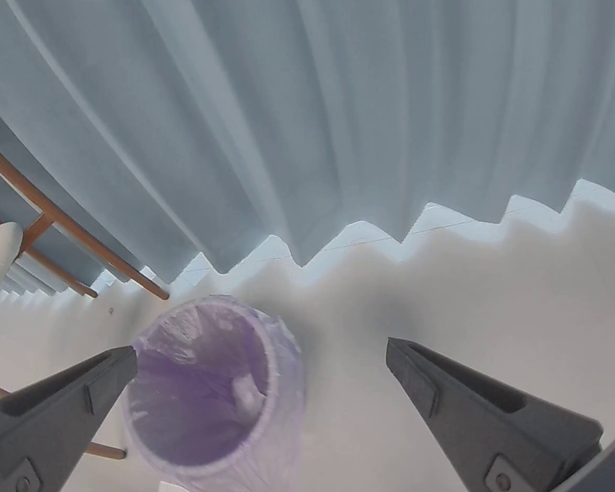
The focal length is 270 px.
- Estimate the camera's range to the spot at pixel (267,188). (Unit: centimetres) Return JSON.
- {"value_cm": 46.7}
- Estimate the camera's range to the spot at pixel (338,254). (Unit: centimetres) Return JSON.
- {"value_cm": 65.1}
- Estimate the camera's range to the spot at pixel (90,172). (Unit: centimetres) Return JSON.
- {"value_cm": 42.2}
